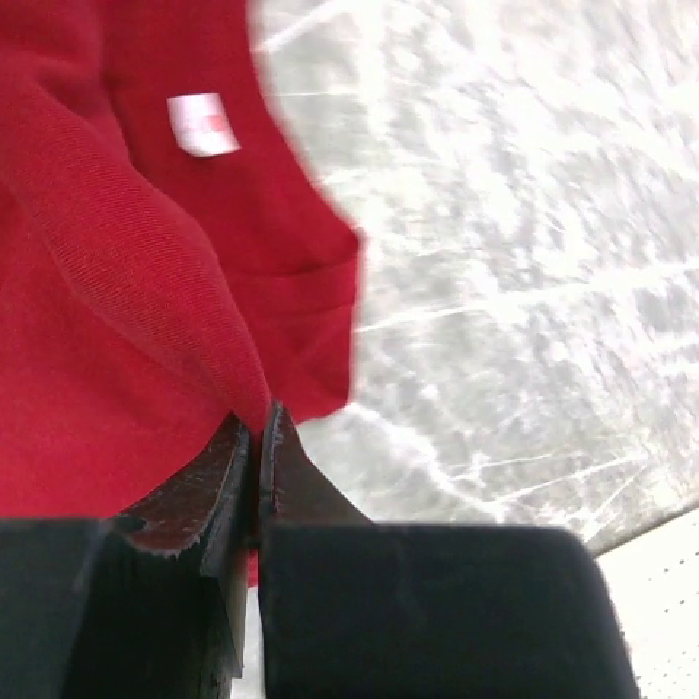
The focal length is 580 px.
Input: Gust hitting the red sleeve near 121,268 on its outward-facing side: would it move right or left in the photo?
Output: right
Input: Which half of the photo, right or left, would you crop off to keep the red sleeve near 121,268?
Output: right
